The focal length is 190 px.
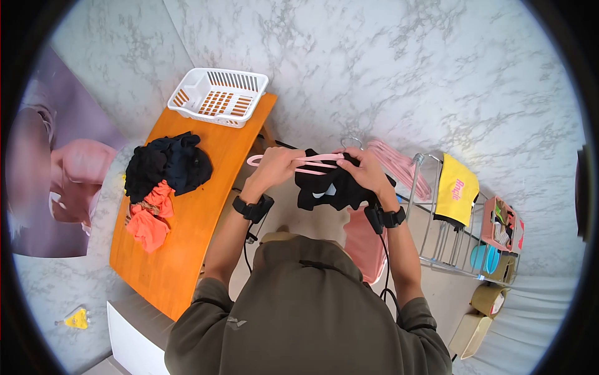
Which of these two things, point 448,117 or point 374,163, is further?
point 448,117

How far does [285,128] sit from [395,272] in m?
1.096

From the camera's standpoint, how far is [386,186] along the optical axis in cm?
36.6

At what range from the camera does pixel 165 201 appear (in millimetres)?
684

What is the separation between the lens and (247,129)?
2.539ft

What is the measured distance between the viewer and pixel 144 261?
0.622m

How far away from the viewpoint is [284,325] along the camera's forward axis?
200 mm

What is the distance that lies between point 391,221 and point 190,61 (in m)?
1.176

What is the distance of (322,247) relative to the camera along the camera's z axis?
520 mm

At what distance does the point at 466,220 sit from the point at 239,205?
96.8cm

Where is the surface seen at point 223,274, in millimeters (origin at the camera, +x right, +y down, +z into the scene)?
(-163, 176, 368)

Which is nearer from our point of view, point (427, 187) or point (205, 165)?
point (205, 165)

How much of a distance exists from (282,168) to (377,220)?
0.784 feet

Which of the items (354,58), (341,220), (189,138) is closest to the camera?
(354,58)

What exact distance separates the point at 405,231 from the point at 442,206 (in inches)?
19.81

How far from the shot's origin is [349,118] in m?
0.887

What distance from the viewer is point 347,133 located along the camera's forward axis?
3.285ft

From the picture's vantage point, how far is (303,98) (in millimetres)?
877

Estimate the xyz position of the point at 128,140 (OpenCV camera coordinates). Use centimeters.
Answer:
(-79.0, -24.8, 59.8)

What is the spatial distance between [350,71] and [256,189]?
0.576m

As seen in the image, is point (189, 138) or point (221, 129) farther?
point (221, 129)

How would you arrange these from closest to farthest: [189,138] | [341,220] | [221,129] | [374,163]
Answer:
[374,163] < [189,138] < [221,129] < [341,220]

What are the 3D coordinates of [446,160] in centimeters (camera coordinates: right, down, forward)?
(66.3, -14.8, 66.7)
